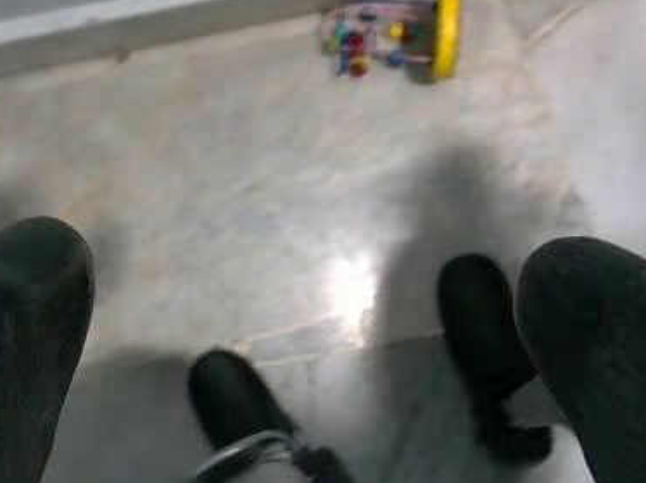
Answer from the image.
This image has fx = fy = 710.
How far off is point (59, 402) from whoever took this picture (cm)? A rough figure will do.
Roughly 9cm
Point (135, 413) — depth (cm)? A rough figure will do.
Roughly 63cm
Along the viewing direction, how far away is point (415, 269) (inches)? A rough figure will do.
Roughly 26in
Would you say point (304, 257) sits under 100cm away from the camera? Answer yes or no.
Yes
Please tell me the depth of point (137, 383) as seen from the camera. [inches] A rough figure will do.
Roughly 25in
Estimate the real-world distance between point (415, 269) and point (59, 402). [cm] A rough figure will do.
Roughly 59cm
